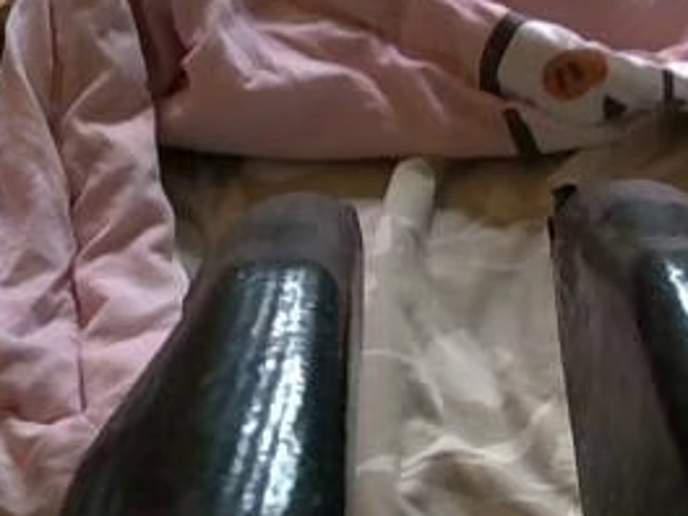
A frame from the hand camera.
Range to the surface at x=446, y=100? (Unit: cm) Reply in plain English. The camera's distance to the surface at x=446, y=100 comes out to 51.2 cm.
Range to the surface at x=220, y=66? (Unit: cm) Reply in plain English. The camera's distance to the surface at x=220, y=66 comes out to 50.7 cm.
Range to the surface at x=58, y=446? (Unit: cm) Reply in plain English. The camera's distance to the surface at x=58, y=446 comes out to 41.5 cm.
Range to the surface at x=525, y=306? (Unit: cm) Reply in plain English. The camera's distance to the surface at x=525, y=306 comes out to 47.6 cm.
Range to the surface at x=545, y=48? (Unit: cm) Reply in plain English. The camera's distance to the surface at x=545, y=48 comes out to 48.9 cm.
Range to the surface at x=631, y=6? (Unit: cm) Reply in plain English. The camera's distance to the surface at x=631, y=6 comes out to 55.0 cm.
